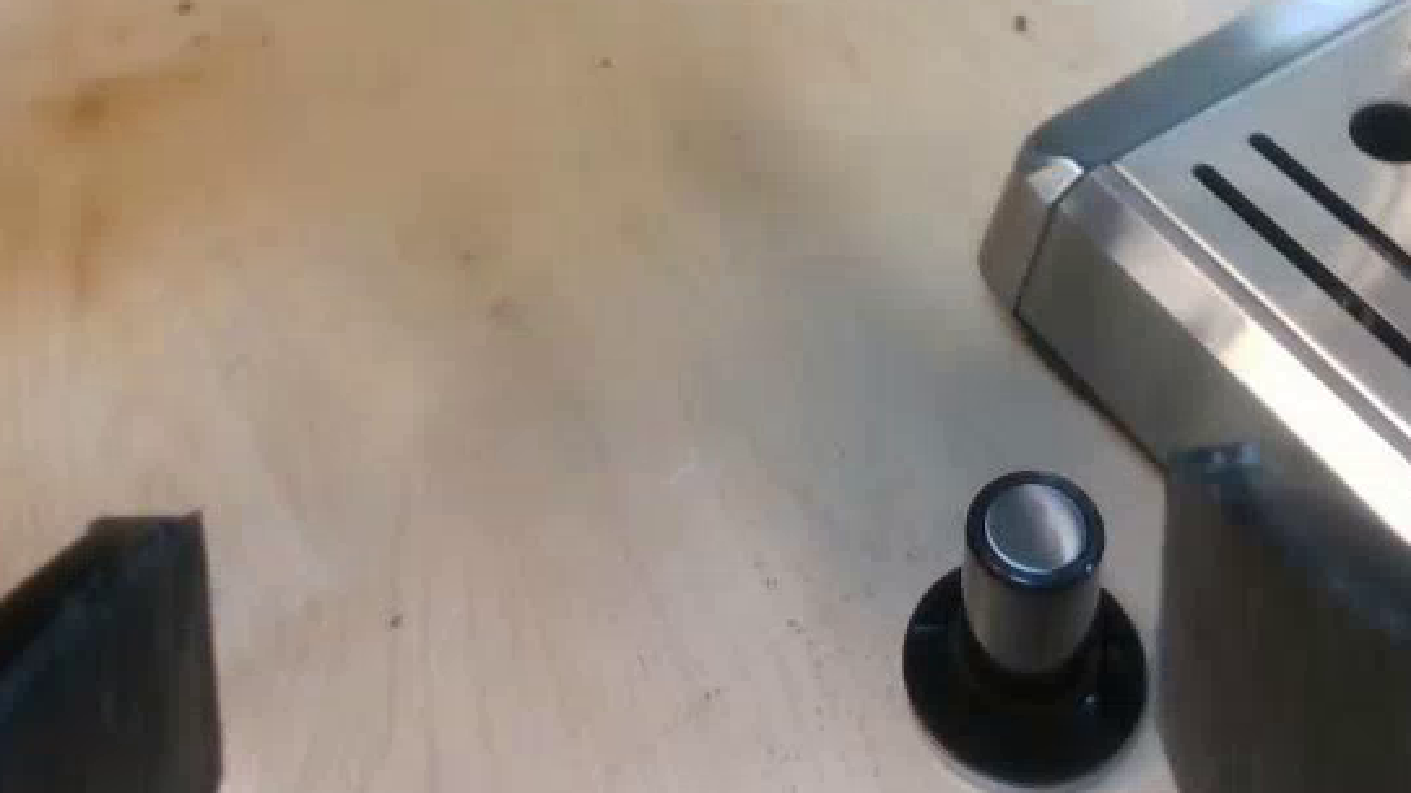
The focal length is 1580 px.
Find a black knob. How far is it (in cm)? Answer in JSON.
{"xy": [1019, 653], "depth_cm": 30.6}
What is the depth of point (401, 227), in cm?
45.0
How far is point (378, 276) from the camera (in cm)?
44.0
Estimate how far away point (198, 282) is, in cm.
44.7
